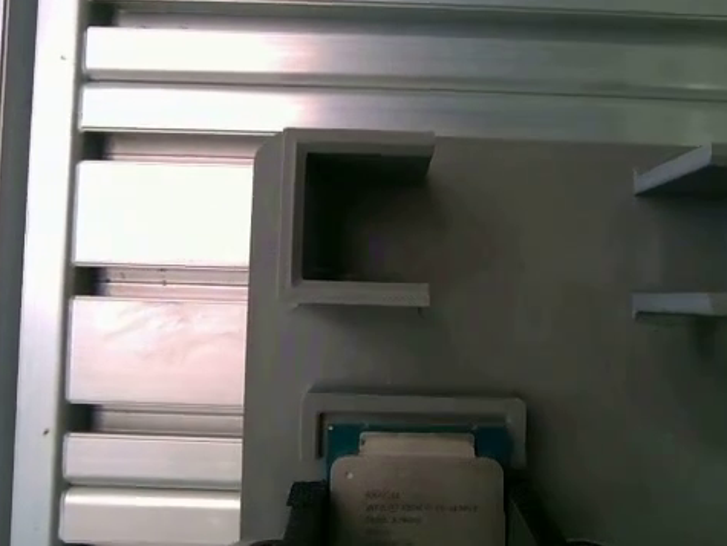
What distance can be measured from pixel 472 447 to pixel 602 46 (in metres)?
0.12

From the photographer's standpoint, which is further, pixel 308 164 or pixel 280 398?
pixel 280 398

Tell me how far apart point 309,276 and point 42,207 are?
0.09 metres

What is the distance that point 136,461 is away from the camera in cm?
17.8

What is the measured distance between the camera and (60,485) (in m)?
0.18

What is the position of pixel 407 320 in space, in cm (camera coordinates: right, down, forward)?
(1.2, 1.3, 16.9)

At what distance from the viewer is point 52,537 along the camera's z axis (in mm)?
177

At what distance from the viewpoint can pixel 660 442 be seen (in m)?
0.17

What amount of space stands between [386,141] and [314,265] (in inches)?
1.41

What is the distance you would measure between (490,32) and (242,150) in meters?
0.08

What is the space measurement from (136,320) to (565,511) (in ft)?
0.44

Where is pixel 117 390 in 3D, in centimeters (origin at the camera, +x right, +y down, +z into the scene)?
(-7.2, 3.4, 17.8)

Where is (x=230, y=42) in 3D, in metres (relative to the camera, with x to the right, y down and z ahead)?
(-0.040, -0.069, 0.181)

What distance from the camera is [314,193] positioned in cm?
14.8

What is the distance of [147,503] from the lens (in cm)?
17.7

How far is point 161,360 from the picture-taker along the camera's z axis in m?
0.18

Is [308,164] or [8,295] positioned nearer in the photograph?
[308,164]

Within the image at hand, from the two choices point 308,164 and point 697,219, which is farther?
point 697,219

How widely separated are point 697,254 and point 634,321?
0.087 ft

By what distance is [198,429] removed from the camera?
0.586 ft

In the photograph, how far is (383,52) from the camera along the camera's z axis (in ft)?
0.59
